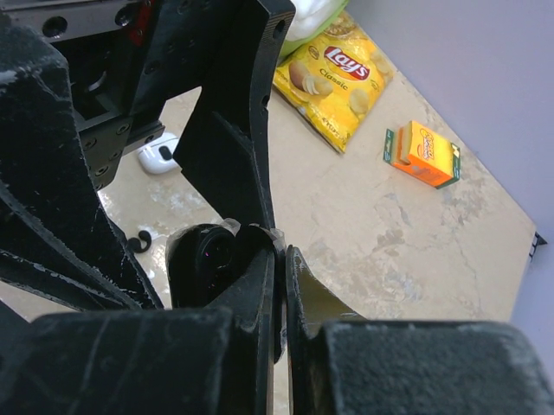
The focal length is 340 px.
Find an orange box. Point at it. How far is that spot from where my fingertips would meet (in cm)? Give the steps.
Where the fingertips would meet: at (280, 253), depth ≈ 14.9 cm
Orange box: at (416, 150), depth ≈ 56.0 cm
Forward = object depth - fingertip depth = 56.0 - 14.9 = 41.1 cm
Right of the fingertips ≈ 22.1 cm
Down from the fingertips ≈ -12.0 cm
Distance = sqrt(forward^2 + right^2 + down^2) = sqrt(41.1^2 + 22.1^2 + (-12.0)^2) = 48.2 cm
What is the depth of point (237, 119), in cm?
14.6
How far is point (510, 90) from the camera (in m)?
0.588
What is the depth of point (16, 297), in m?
0.328
